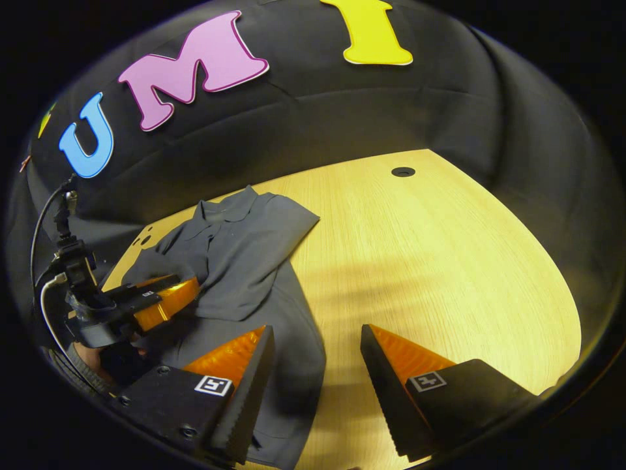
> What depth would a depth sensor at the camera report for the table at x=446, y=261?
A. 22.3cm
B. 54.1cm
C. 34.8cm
A. 22.3cm
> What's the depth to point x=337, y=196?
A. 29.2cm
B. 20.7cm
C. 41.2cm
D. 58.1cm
C. 41.2cm
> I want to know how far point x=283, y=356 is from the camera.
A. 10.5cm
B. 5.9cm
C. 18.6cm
C. 18.6cm
